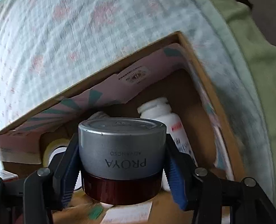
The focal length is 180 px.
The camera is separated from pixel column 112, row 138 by 8.2cm.
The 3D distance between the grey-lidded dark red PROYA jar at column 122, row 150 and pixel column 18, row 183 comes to 5.6cm.
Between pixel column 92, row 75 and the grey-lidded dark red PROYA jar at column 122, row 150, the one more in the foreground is the grey-lidded dark red PROYA jar at column 122, row 150.
